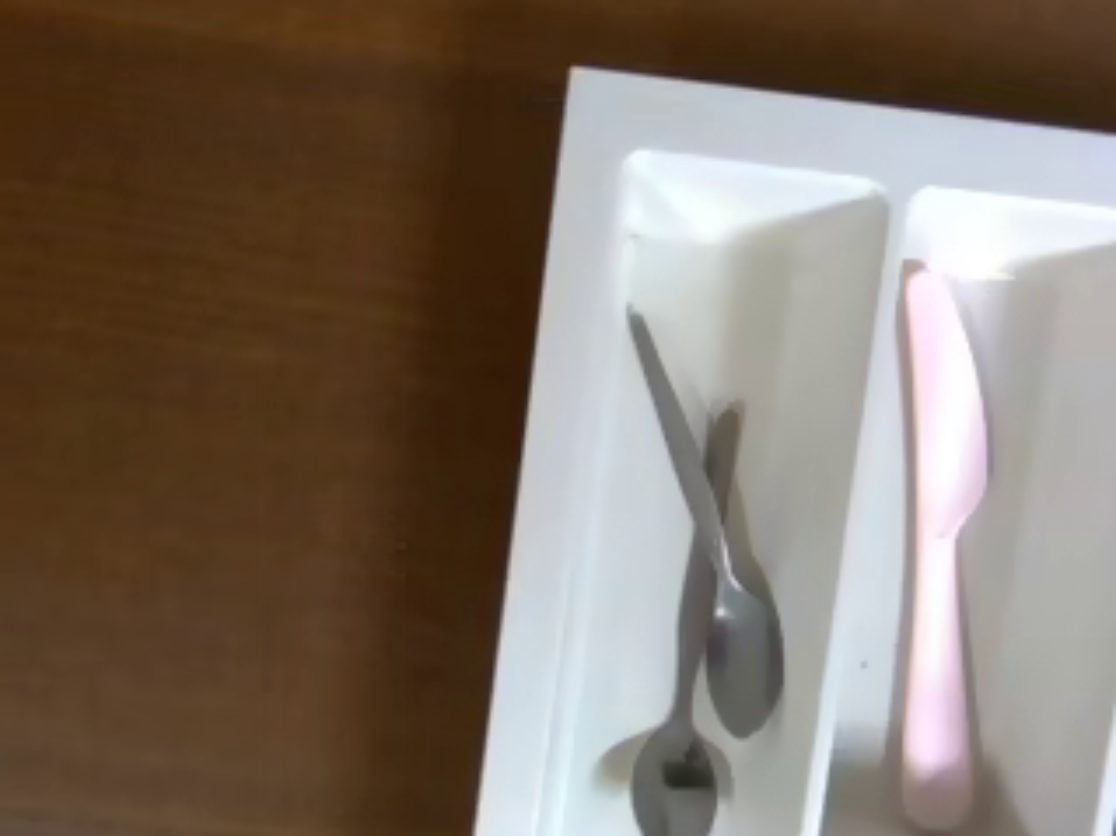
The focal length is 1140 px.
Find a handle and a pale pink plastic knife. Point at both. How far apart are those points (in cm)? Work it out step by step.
Handle: at (932, 764), depth ≈ 35.7 cm
Pale pink plastic knife: at (949, 393), depth ≈ 35.0 cm
Difference across the image ≈ 11.6 cm
Depth difference = 35.7 - 35.0 = 0.7 cm
Straight-line distance = sqrt(difference across the image^2 + depth difference^2) = sqrt(11.6^2 + 0.7^2) = 11.6 cm
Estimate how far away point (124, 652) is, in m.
0.367
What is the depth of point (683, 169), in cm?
31.4
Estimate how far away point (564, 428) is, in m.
0.311
